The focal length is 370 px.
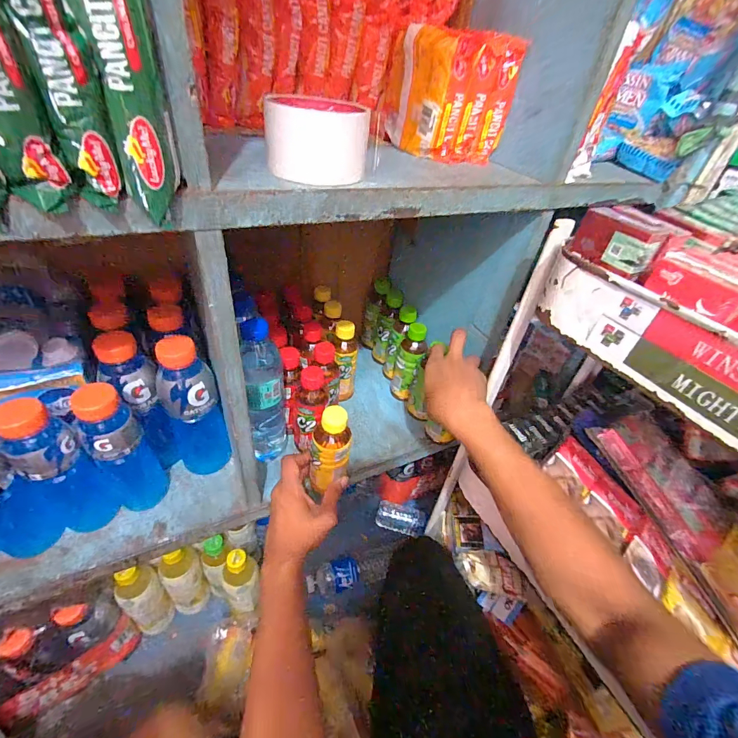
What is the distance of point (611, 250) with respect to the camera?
0.949 feet

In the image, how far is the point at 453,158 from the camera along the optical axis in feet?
1.350

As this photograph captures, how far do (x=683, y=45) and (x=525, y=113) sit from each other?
30.8 centimetres

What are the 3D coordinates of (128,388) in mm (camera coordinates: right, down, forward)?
(-272, 23, 419)

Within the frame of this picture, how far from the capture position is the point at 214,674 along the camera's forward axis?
0.610 m

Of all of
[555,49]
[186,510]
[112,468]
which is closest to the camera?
[555,49]

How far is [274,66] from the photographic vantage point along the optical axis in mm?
381

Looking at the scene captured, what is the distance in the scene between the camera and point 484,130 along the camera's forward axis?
1.341 feet

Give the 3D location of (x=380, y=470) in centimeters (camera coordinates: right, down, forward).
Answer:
(1.7, 15.8, 57.9)

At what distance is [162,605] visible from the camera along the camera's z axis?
0.665 m

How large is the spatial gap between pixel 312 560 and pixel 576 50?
866 mm

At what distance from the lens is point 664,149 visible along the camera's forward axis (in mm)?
464

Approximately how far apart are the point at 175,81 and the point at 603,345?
34.7 centimetres

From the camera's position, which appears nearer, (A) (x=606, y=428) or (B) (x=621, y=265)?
(B) (x=621, y=265)

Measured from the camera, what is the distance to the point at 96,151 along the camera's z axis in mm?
200

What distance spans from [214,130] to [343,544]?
758 millimetres

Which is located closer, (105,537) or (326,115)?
(326,115)

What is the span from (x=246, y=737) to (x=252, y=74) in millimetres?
607

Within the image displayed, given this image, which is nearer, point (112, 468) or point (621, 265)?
point (621, 265)

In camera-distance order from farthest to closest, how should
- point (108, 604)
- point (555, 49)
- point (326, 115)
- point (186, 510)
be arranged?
point (108, 604), point (186, 510), point (555, 49), point (326, 115)

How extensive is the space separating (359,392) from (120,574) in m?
0.463

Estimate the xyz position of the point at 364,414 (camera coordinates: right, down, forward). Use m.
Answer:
(-0.008, 0.078, 0.640)

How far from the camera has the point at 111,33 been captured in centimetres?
17.2
